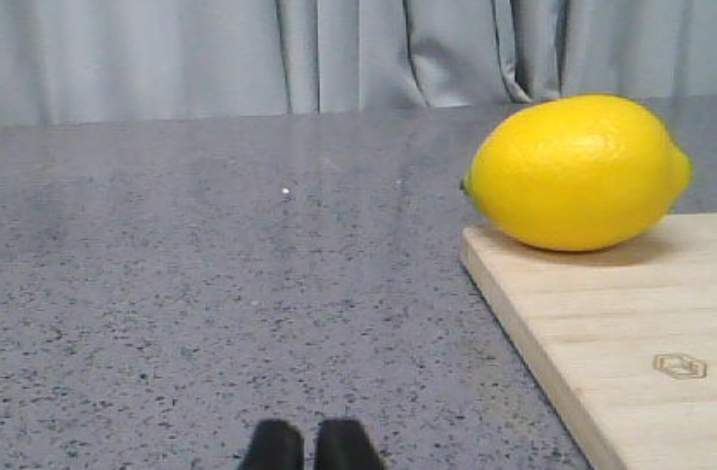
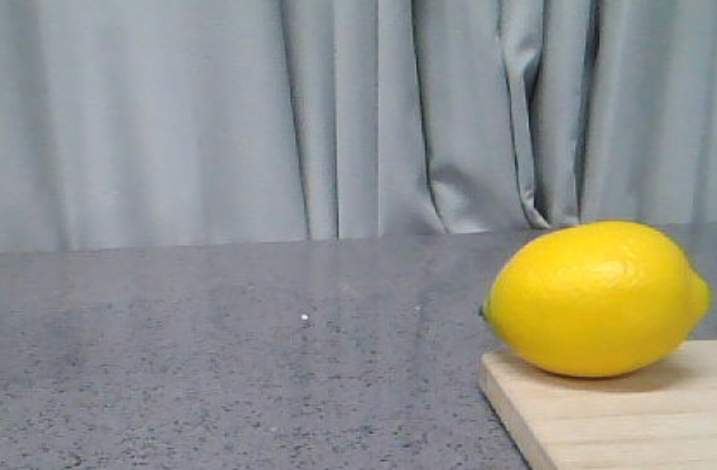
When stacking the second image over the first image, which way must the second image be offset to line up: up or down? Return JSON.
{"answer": "up"}
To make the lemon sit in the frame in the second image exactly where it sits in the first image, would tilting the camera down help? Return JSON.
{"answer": "yes"}
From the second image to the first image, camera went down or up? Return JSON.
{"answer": "down"}
